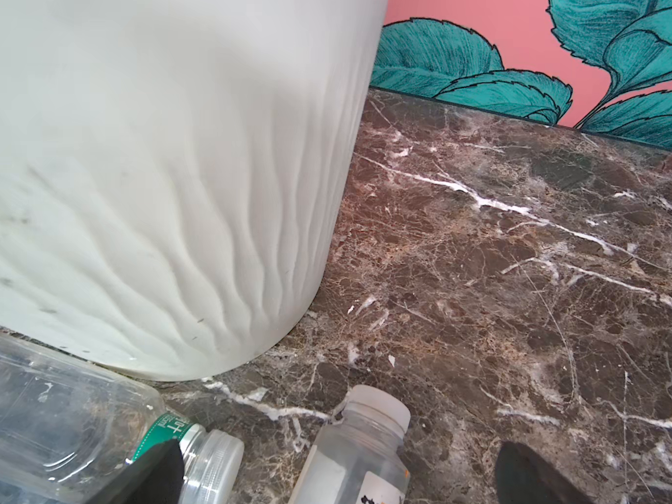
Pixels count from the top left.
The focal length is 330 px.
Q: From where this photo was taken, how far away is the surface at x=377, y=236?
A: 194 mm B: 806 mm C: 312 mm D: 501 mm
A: C
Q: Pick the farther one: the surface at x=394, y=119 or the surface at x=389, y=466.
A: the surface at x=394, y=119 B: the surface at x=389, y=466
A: A
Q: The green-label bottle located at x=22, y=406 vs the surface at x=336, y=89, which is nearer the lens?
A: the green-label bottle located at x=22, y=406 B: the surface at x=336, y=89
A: B
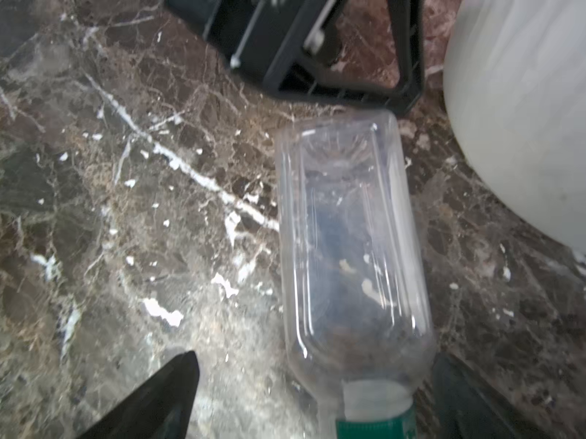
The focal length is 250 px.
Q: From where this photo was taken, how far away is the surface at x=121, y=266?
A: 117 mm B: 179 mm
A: B
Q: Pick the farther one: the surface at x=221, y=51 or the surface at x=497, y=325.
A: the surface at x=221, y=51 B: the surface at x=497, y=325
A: B
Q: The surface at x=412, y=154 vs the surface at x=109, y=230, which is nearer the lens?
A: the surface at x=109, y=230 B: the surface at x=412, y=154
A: B
